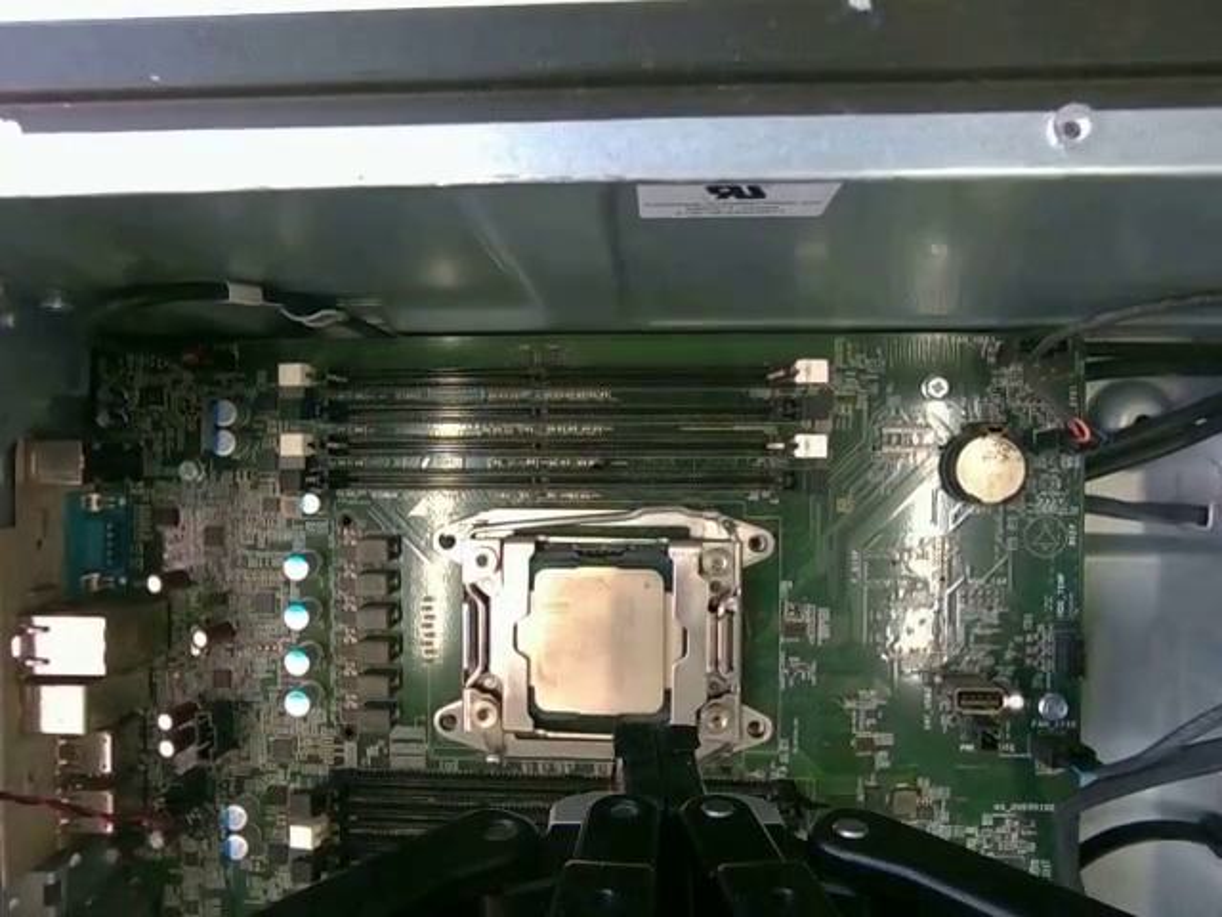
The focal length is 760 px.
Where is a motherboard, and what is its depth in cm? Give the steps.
Position in the image: (434, 558)
Edge pixels: (155, 630), (1078, 601)
Span in the image = sqrt((1078 - 155)^2 + (630 - 601)^2) = 923 px
True span: about 28.2 cm
Depth = focal length * true span / span in the image = 760 * 28.2 / 923 = 23.2 cm
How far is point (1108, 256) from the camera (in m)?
0.148
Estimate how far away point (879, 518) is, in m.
0.226
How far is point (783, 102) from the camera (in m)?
0.079
